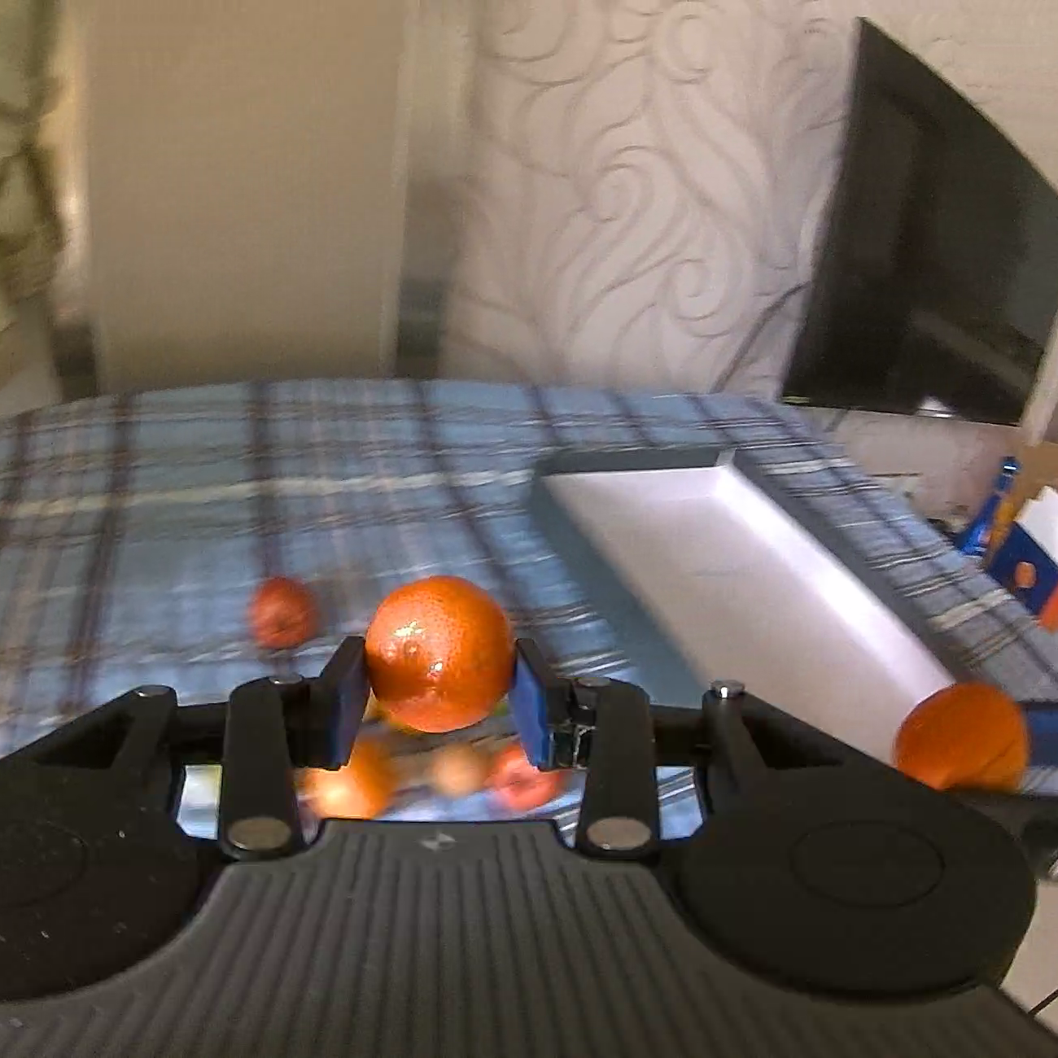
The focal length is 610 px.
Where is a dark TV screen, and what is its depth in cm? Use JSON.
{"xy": [931, 260], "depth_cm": 60.4}
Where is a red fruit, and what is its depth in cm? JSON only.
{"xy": [281, 611], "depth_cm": 27.9}
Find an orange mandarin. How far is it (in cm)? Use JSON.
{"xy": [440, 652], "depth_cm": 12.5}
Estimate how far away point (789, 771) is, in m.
0.065
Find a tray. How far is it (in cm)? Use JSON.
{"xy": [727, 553], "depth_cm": 37.6}
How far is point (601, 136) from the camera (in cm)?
54.0
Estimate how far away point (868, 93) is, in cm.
45.0
